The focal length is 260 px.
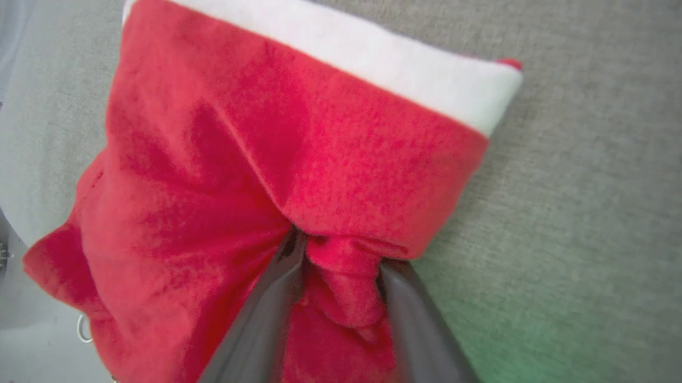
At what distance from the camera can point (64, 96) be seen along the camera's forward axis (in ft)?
0.567

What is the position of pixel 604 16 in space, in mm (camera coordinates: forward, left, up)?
(74, -79, 52)

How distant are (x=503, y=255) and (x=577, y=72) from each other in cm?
5.9

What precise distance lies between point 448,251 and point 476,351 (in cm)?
3.1

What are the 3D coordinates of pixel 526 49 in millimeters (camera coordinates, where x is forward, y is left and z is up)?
(80, -59, 44)

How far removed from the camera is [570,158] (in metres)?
0.075

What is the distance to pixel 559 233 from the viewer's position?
0.075m

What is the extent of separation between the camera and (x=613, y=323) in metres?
0.069

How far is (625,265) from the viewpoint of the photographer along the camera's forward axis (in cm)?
6.8

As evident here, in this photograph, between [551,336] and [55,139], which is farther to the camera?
[55,139]

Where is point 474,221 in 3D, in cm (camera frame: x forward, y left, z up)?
(8.3, -4.3, -1.0)

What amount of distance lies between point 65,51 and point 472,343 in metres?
0.301

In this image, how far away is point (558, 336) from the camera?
0.073 meters

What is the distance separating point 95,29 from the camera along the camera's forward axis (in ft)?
0.549

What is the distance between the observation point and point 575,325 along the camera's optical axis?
0.072 metres

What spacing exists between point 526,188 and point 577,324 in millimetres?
41

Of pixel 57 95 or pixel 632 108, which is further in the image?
pixel 57 95

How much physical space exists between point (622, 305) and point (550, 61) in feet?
0.240

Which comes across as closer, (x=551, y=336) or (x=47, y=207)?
(x=551, y=336)

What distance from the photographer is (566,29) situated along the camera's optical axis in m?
0.077
